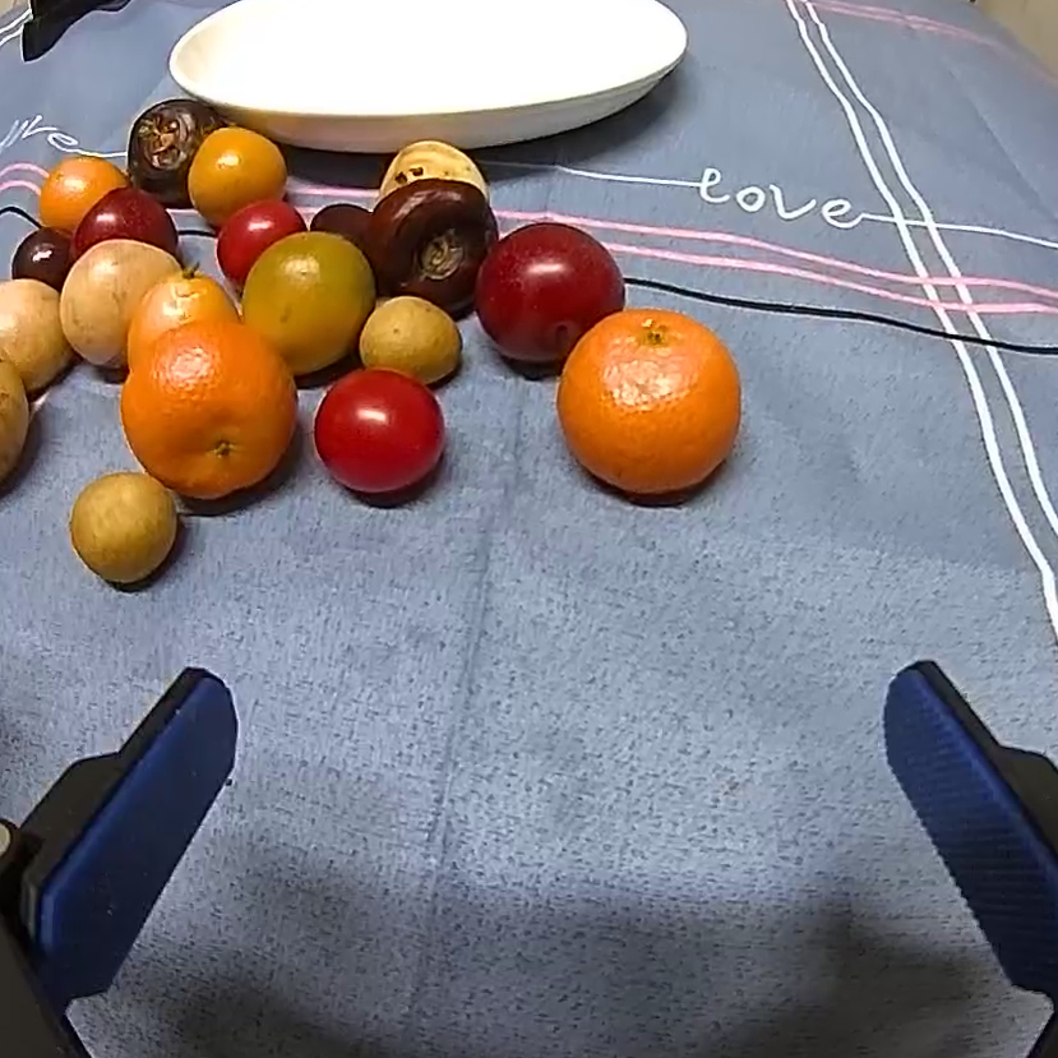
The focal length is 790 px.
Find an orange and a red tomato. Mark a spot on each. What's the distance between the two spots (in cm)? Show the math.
Orange: at (646, 391), depth ≈ 17.8 cm
Red tomato: at (377, 430), depth ≈ 17.8 cm
Offset in the image plane ≈ 6.3 cm
Depth offset = 17.8 − 17.8 = 0.0 cm
Total distance = √(offset in the image plane² + depth offset²) = √(6.3² + 0.0²) = 6.3 cm
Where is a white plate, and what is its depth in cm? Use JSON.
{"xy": [383, 56], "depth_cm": 37.3}
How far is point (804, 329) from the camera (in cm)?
24.0
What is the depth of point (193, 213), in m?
0.274
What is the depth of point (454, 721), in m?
0.150
